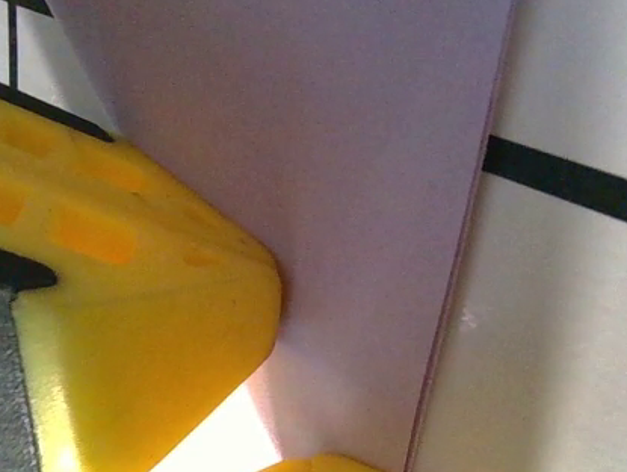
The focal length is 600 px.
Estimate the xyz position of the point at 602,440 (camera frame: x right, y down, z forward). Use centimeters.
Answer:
(3.1, 2.2, 6.4)

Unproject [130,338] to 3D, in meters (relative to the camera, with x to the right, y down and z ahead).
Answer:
(-0.020, 0.011, 0.065)

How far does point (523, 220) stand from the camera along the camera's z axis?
6.5 cm

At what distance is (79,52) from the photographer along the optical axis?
0.113 metres

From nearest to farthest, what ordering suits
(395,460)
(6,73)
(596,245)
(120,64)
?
(596,245) < (395,460) < (120,64) < (6,73)

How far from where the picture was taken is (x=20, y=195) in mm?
70

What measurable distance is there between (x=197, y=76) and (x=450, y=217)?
46 mm

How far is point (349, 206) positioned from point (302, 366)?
0.088 feet

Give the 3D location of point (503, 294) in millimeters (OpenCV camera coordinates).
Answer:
(22, 7, 68)

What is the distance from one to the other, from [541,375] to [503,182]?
0.022 metres

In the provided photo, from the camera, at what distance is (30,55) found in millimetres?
126

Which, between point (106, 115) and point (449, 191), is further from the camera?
point (106, 115)

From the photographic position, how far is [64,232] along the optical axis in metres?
0.072

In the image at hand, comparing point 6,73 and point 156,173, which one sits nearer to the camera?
point 156,173

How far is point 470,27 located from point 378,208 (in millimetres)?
23

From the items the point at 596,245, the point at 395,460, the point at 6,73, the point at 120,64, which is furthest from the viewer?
the point at 6,73

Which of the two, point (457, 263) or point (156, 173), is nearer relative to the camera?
point (457, 263)

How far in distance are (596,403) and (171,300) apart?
48mm

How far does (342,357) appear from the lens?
84 mm

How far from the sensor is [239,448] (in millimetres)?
105

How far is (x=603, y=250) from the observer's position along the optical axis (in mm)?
61

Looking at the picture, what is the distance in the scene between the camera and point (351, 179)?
78mm

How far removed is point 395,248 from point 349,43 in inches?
1.01
